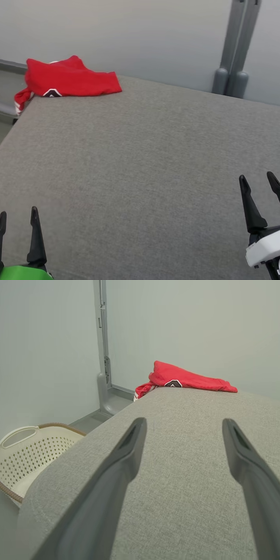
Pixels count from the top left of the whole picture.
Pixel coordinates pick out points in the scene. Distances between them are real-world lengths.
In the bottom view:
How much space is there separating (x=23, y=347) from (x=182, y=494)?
59.4cm

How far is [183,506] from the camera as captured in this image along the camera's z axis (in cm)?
21.8

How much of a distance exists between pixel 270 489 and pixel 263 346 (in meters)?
0.794

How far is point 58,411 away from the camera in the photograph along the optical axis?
0.754 m

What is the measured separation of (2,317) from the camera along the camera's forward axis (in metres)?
0.519

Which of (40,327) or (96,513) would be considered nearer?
(96,513)

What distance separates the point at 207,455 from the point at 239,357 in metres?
0.625

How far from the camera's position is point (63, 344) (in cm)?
67.3

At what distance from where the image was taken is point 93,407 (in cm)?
89.2

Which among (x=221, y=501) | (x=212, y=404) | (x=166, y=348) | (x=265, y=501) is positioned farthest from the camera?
(x=166, y=348)

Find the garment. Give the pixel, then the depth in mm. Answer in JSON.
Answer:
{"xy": [185, 381], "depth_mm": 498}

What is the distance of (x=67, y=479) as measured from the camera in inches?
10.66

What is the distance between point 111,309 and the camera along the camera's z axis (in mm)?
959

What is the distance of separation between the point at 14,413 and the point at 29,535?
1.590 feet

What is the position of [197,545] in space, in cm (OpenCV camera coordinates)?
(5.8, 12.9, 18.8)

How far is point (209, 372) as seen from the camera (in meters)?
0.818

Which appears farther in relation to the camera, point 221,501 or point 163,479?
point 163,479

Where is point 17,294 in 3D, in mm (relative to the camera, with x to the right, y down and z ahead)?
(-311, -321, 524)

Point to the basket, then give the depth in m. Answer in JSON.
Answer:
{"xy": [35, 450], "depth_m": 0.705}
